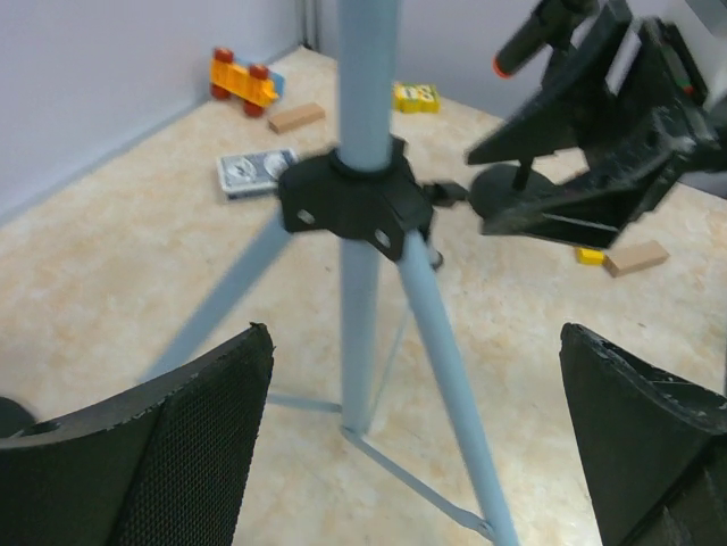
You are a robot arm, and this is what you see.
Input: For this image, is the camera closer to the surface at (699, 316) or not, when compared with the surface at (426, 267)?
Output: No.
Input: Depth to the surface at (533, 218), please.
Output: 28.6 cm.
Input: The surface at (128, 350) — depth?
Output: 44.2 cm.
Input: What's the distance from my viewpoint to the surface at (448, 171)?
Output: 62.6 cm.
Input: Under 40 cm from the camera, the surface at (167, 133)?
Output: No.
